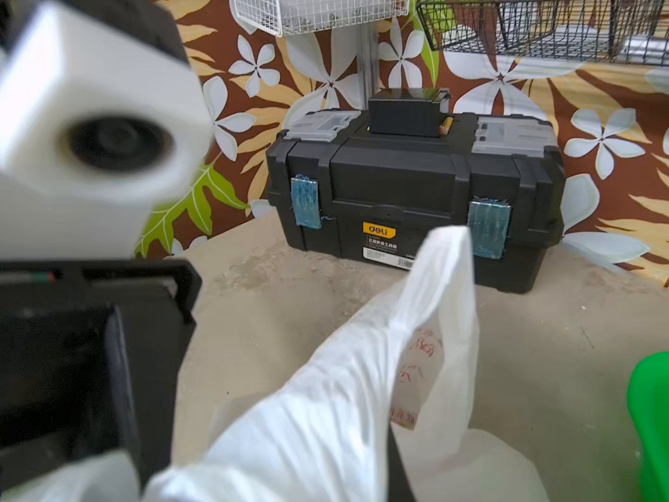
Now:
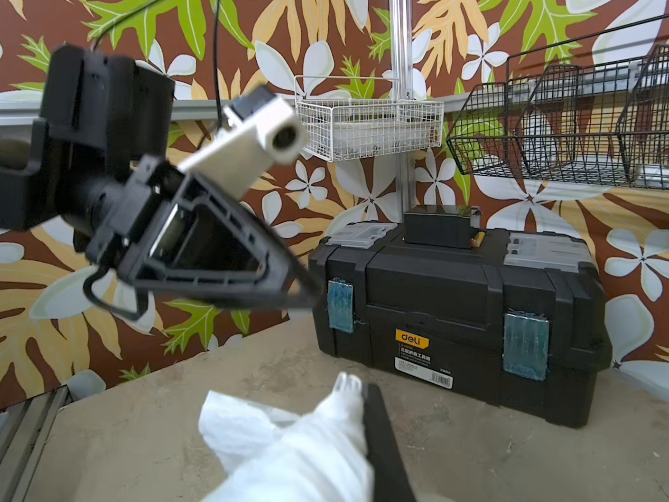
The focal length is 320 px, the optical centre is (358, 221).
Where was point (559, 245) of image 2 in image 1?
[526, 129]
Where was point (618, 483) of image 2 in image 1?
[551, 333]
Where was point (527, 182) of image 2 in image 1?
[499, 59]
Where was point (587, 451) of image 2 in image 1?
[529, 311]
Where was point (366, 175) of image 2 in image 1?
[322, 53]
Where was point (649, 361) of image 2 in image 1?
[589, 232]
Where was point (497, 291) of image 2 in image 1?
[464, 180]
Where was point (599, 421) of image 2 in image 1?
[541, 286]
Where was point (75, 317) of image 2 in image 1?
hidden
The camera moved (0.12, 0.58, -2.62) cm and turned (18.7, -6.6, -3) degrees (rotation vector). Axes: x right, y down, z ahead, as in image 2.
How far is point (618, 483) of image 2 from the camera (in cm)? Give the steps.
Match in image 1: (551, 333)
Lens distortion: small, but non-square pixels can throw off triangulation
Estimated depth ≈ 32.7 cm
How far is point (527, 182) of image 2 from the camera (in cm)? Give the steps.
Match in image 1: (499, 59)
Lens distortion: small, but non-square pixels can throw off triangulation
Estimated depth ≈ 57.2 cm
